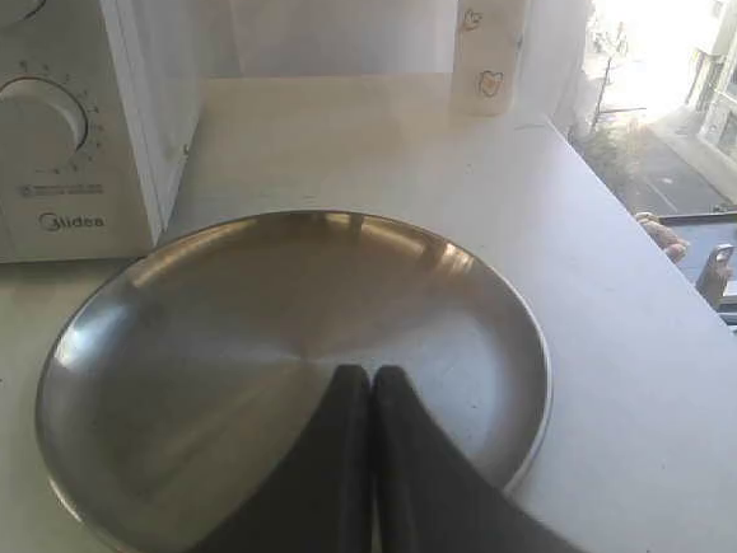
Estimate the camera's range to pixel (362,234). (in inches) Number only. -> 17.3
Find the distance between pixel (503,164) and the camera. (in inches) Number only. -> 23.1
Give me the range from the camera to pixel (736,535). (in inches) Number only. -> 11.1
For the log: distance between pixel (362,234) and pixel (503,164)? (in inches) Number only. -> 8.3
What's nearer the camera in this picture, pixel (481,365) or pixel (448,174)? -> pixel (481,365)
What's the camera's distance to pixel (378,228)? (in inches) Number only. -> 17.5
Not the pixel distance, the real one: how far is pixel (481,365) from pixel (378,228)? (in inches) Number only. -> 5.3
Between pixel (206,218) and pixel (736,535), how far is it? (in inches) Number only. -> 15.5
